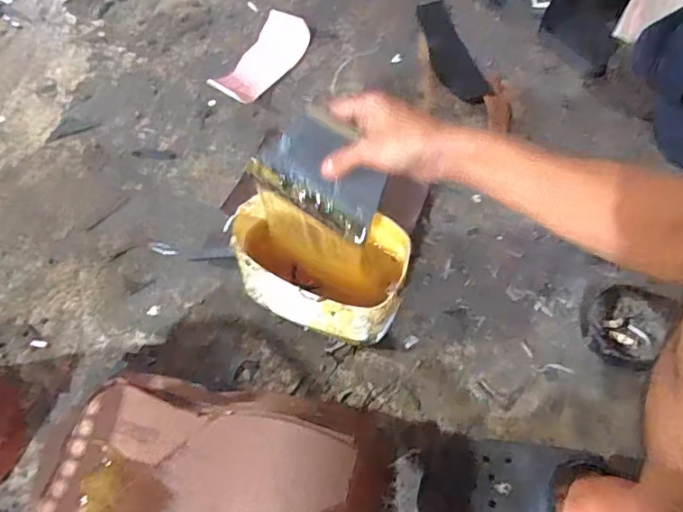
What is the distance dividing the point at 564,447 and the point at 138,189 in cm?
65.4

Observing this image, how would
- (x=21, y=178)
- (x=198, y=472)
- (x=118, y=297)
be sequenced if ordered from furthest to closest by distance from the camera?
(x=21, y=178)
(x=118, y=297)
(x=198, y=472)

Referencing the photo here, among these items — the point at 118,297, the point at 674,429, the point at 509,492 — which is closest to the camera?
the point at 674,429

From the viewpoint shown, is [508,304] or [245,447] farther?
[508,304]

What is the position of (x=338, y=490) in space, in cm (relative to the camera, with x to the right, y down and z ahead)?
(-0.3, 19.7, 42.1)

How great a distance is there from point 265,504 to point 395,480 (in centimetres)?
19.6

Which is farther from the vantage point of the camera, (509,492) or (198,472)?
(509,492)

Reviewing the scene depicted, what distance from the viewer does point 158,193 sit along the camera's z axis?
0.729 meters

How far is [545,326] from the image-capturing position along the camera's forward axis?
637mm

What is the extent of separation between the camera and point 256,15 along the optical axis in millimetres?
915

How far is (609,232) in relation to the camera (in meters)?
0.406

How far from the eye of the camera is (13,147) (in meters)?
0.767

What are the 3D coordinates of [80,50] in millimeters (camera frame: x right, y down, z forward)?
(-451, -356, 866)

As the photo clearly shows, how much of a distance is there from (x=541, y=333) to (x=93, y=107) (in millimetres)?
758

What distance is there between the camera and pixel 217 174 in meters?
0.745

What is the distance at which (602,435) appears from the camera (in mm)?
579

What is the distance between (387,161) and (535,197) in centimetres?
13.0

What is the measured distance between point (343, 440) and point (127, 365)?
1.026ft

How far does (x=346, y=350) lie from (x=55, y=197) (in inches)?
19.01

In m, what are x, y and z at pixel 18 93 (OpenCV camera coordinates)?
(-0.529, -0.267, 0.820)

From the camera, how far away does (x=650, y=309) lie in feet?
2.042

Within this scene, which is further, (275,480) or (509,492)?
(509,492)

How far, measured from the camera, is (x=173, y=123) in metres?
0.791
